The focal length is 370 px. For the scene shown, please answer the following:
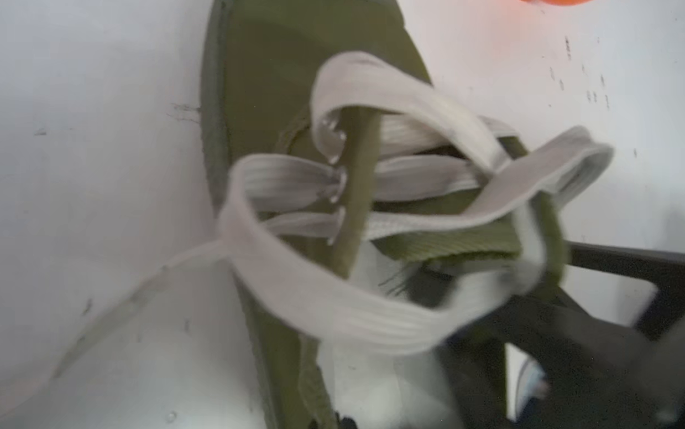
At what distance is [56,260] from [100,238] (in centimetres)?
1.5

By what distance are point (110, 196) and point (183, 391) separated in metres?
0.074

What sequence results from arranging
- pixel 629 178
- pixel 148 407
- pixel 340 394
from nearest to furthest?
pixel 148 407 < pixel 340 394 < pixel 629 178

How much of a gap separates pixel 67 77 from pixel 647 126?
1.711ft

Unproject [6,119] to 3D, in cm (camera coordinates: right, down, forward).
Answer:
(-11.6, -3.1, 11.4)

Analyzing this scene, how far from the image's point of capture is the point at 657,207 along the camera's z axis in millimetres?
404

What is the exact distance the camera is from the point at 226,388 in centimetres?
14.4

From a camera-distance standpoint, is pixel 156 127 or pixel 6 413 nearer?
pixel 6 413

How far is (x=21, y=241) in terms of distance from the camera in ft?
0.367

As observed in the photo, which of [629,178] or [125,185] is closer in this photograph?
[125,185]

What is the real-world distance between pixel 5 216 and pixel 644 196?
488 millimetres

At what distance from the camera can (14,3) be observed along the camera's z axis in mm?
120

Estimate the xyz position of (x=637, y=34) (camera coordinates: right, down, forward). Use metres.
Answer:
(0.336, -0.196, 0.471)

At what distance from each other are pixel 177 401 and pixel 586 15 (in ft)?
1.551

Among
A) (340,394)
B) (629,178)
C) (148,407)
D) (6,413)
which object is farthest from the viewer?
(629,178)

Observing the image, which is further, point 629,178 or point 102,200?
point 629,178

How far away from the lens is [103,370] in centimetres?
12.0

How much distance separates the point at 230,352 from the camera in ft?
0.480

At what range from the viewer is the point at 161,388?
130 millimetres

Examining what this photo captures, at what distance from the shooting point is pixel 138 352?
0.127m

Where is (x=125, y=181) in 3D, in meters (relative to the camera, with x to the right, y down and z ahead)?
(-0.083, -0.012, 0.132)

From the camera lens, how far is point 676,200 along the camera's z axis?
17.22 inches

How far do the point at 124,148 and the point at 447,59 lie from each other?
8.37 inches
